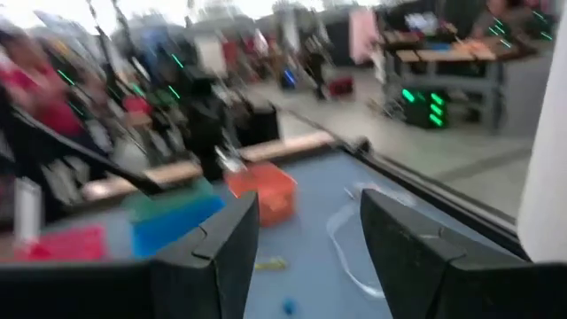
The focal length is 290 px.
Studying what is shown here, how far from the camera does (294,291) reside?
37.2cm

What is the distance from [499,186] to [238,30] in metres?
3.793

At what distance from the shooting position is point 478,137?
2875 millimetres

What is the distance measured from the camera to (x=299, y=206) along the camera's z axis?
572mm

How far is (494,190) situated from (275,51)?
3.499 meters

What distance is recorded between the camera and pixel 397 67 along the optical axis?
145.67 inches

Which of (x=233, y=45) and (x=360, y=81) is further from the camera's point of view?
(x=360, y=81)

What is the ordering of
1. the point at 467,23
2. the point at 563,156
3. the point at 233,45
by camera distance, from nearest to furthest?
the point at 563,156 < the point at 467,23 < the point at 233,45

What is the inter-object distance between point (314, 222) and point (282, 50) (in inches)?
171.16

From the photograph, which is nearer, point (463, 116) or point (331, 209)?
point (331, 209)

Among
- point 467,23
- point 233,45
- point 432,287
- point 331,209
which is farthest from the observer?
point 233,45

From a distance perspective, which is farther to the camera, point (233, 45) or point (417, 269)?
point (233, 45)

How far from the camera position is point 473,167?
2328 mm

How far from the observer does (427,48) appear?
10.209 ft

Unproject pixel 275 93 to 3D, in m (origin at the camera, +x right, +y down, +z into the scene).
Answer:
(-0.092, -1.082, 4.761)

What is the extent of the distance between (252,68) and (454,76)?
9.144 feet

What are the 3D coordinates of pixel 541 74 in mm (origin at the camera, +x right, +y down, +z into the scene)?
(2388, -772, 2620)

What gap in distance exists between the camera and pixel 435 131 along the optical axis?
320.2cm

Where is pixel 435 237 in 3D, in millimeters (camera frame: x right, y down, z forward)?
(37, 19, 69)

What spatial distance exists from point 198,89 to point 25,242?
1.460 feet

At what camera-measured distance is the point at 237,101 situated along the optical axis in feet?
1.897

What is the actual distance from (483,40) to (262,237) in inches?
127.64

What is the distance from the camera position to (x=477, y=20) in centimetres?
293.0
